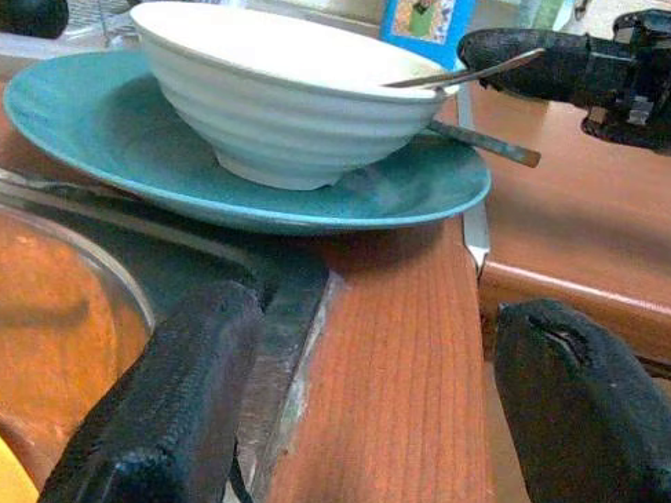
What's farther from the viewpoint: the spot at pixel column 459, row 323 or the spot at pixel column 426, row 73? spot at pixel column 426, row 73
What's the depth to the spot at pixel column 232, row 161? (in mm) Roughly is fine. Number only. 265
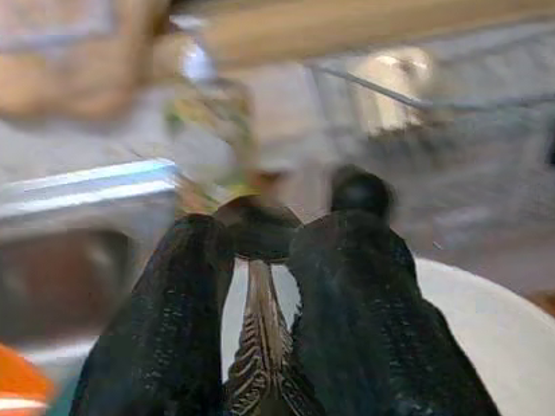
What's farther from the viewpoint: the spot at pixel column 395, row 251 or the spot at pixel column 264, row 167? spot at pixel column 264, row 167
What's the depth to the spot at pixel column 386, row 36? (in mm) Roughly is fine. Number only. 594
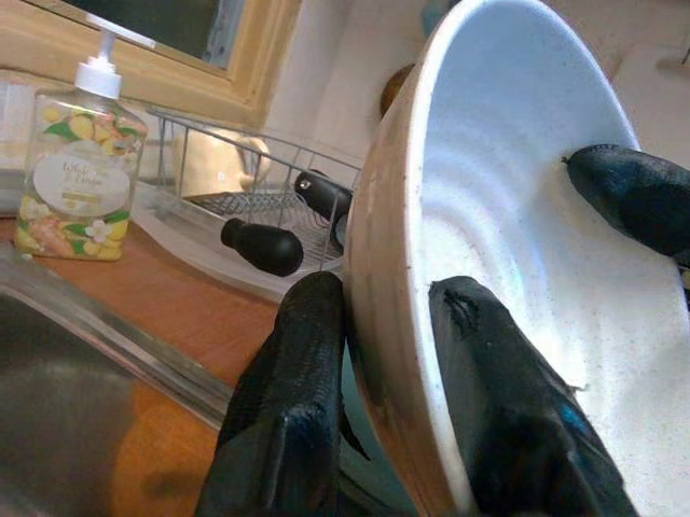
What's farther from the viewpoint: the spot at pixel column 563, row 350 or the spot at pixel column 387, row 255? spot at pixel column 563, row 350
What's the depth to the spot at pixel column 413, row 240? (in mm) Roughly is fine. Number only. 62
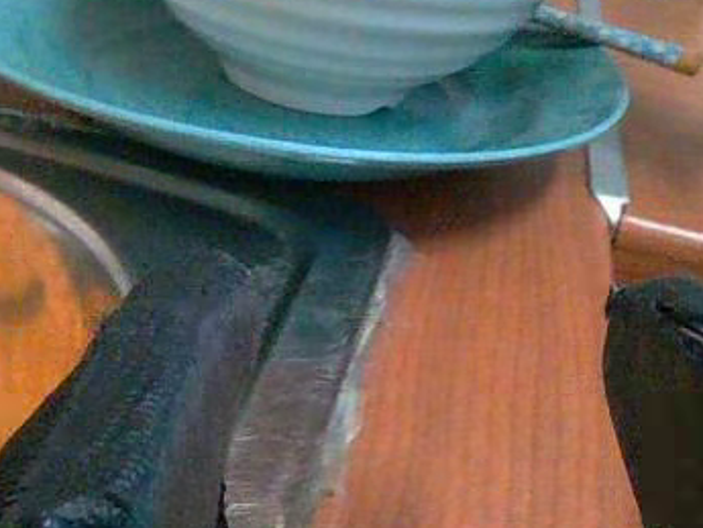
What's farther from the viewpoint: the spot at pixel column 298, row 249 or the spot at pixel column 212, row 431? spot at pixel column 298, row 249
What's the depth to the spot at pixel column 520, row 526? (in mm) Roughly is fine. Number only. 165
